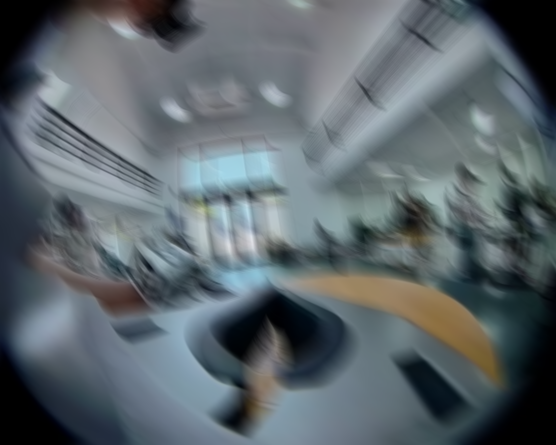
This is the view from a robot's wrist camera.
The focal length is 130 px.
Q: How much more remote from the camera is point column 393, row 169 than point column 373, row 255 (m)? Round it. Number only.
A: 0.8
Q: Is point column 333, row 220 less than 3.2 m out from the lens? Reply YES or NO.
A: NO.
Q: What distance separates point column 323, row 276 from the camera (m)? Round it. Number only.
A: 0.7
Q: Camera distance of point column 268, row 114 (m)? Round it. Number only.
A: 4.0
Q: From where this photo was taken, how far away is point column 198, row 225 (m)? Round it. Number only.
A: 4.1
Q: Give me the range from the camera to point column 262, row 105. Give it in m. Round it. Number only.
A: 3.7
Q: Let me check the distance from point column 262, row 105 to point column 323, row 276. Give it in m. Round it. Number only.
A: 5.4
